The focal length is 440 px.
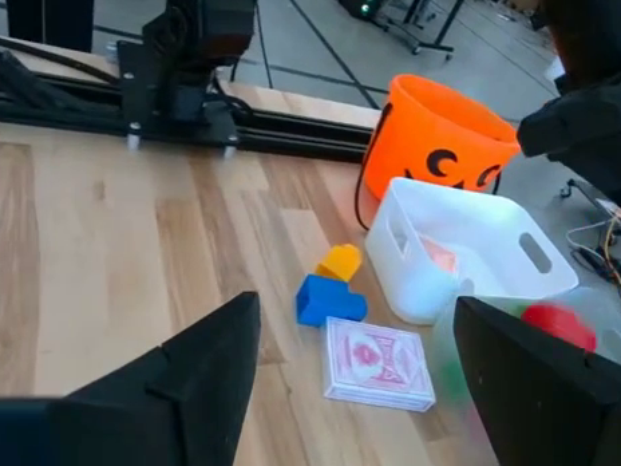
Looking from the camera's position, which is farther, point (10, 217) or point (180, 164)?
point (180, 164)

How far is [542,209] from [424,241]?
276.1 centimetres

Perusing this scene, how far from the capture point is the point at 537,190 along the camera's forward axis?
309.5 cm

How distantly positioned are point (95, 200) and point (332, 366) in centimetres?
25.8

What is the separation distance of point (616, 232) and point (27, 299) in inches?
133.79

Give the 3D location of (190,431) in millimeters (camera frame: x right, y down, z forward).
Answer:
(-18, 29, 64)

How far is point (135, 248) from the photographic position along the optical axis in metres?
0.374

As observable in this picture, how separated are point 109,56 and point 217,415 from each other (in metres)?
0.618

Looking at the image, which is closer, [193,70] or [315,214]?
[193,70]

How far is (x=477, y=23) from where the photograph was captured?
18.919 feet

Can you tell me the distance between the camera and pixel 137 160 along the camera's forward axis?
45.7cm

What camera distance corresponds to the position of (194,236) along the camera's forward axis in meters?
0.409

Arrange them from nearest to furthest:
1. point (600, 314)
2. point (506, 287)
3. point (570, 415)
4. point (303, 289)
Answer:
1. point (570, 415)
2. point (303, 289)
3. point (600, 314)
4. point (506, 287)

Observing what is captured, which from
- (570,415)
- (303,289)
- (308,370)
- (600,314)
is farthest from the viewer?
(600,314)

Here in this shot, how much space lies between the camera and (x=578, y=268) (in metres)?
2.495

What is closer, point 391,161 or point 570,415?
point 570,415

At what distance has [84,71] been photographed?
1.745ft

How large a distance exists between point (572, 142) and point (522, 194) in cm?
304.4

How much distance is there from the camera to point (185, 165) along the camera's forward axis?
1.577 feet

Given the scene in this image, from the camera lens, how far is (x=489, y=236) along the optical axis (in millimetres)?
537

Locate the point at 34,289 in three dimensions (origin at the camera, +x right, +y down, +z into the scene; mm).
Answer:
(-199, 41, 314)

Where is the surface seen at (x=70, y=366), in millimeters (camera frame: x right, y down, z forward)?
(-158, 87, 285)

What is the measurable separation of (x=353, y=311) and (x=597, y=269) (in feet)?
9.103
